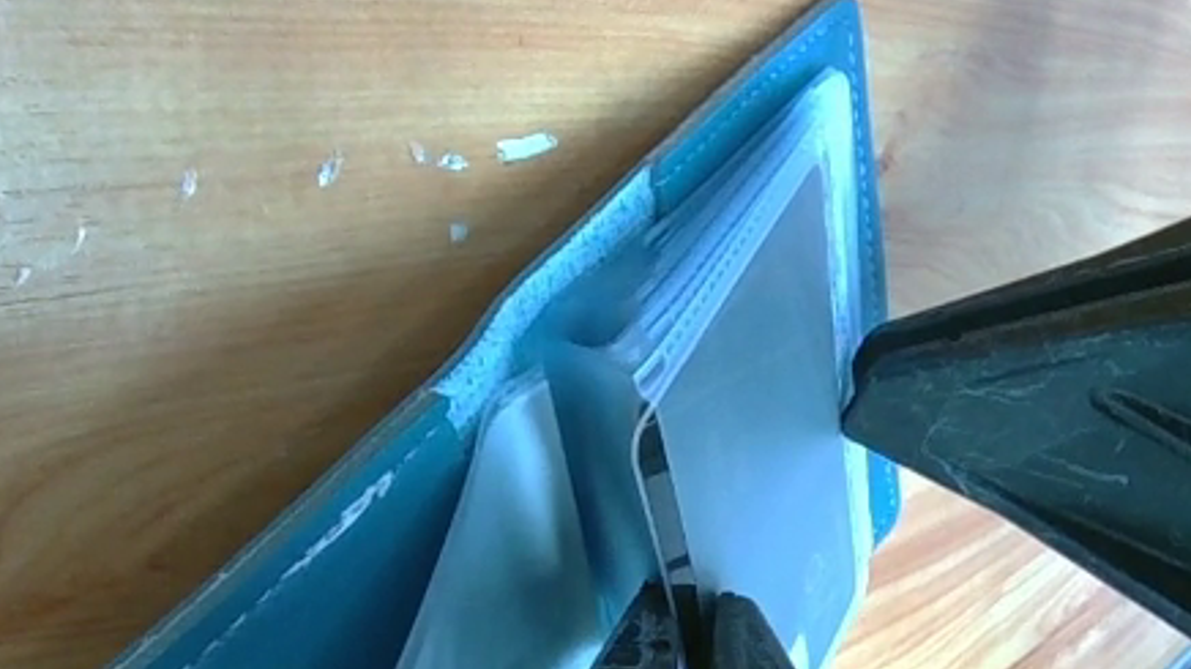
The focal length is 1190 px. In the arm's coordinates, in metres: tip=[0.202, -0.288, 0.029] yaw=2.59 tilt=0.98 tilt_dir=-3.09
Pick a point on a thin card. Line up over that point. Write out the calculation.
Thin card: pixel (654, 481)
Spot straight below the gripper: (561, 562)
Error right in the picture ≈ -0.009 m (as if seen from straight overhead; perspective puts the point's pixel right of the landing spot)
Error up in the picture ≈ 0.021 m
Picture right, in the arm's axes = (cos(yaw), sin(yaw)) = (cos(2.59), sin(2.59)) = (-0.852, 0.524)
Picture up, in the arm's axes = (-sin(yaw), cos(yaw)) = (-0.524, -0.852)
Move = error right · picture right + error up · picture up = -0.009 · (-0.852, 0.524) + 0.021 · (-0.524, -0.852) = (-0.003, -0.023) m
Goal = tip + move = (0.202, -0.288) + (-0.003, -0.023) = (0.199, -0.311) m
Distance to move = √((-0.003)² + (-0.023)²) = 0.023 m
Lined up before moving (within 0.02 m)? 0.023 ≥ 0.02, so no
